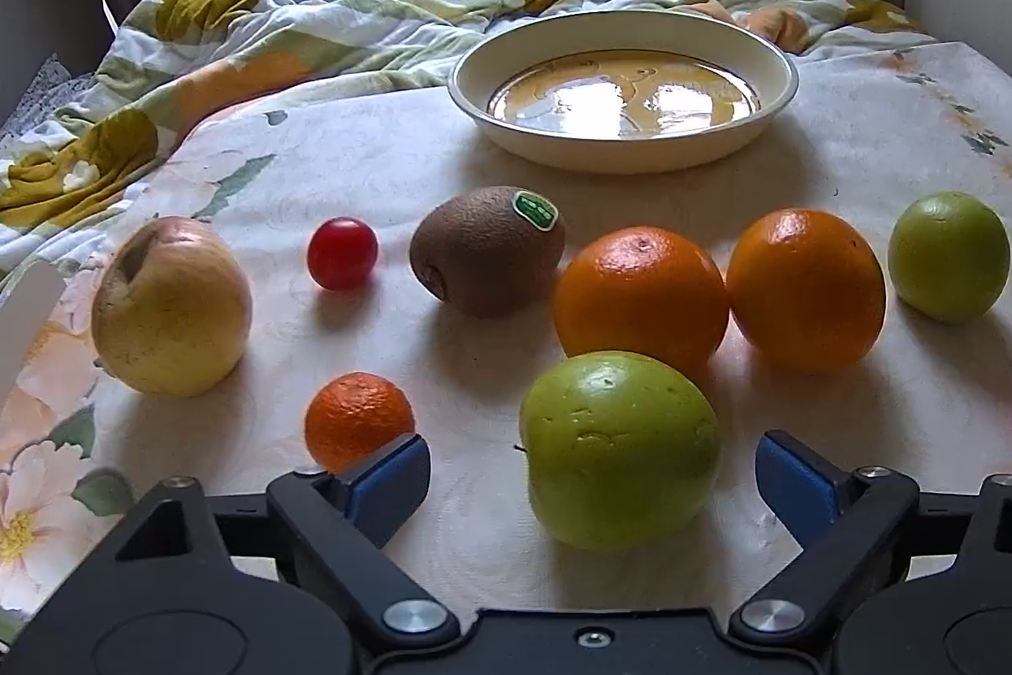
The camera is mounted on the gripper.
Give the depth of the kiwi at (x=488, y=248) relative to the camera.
The camera is 20.6 centimeters from the kiwi at (x=488, y=248).
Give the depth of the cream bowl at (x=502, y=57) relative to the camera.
The camera is 36.4 centimeters from the cream bowl at (x=502, y=57).
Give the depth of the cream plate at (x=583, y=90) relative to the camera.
The camera is 35.4 centimeters from the cream plate at (x=583, y=90).
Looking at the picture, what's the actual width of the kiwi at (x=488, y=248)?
5.6 centimeters
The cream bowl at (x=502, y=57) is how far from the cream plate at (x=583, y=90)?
About 6.0 centimeters, straight-line.
